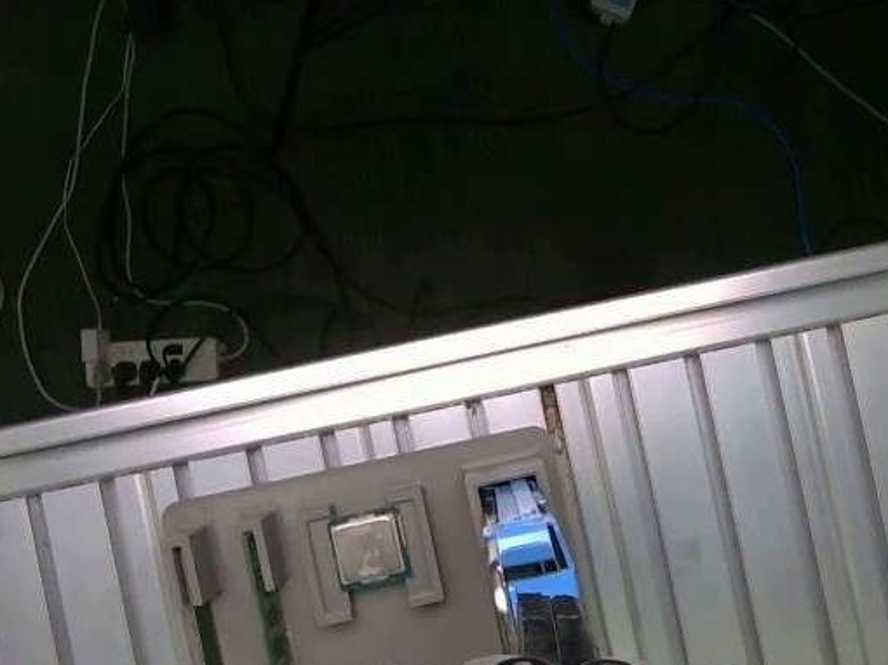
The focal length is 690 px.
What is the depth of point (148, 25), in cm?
121.3
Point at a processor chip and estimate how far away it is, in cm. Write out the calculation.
Pixel: (368, 547)
Edges: (362, 514), (377, 585)
Span in the image = √((377 − 362)² + (585 − 514)²) = 73 px
Actual span ≈ 3.7 cm
Distance from the camera = focal length × actual span ÷ span in the image = 690 × 3.7 ÷ 73 = 35.0 cm
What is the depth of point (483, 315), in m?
1.197
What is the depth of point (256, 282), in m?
1.200
